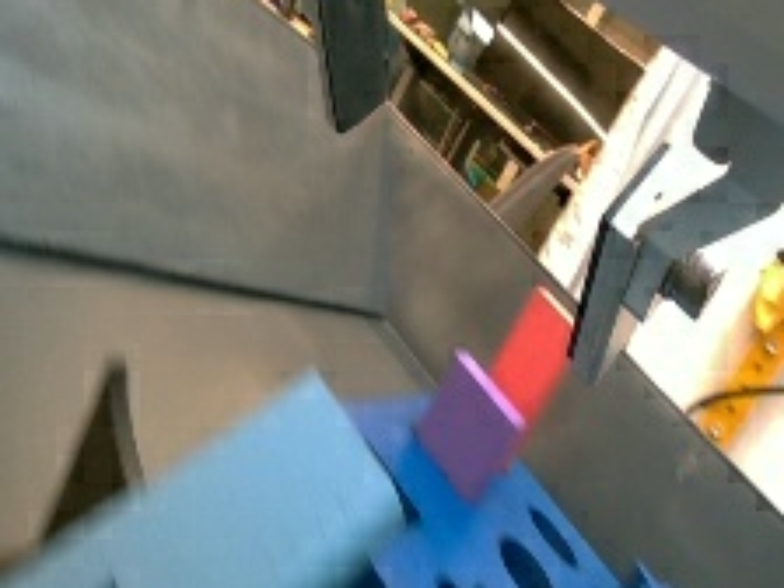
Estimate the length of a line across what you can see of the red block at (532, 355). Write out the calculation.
Physical size: about 4.3 cm
Opposite edges: (505, 342), (561, 370)
Apparent size = sqrt((561 - 505)^2 + (370 - 342)^2) = 63 px
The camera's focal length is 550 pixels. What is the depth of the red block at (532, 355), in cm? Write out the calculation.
Distance = focal length * physical size / apparent size = 550 * 4.3 / 63 = 37.5 cm
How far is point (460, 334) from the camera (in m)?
0.596
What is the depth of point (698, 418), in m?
0.554
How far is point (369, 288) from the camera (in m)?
0.608
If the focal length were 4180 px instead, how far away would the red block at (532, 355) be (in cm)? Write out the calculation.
Distance = focal length * physical size / apparent size = 4180 * 4.3 / 63 = 285.3 cm
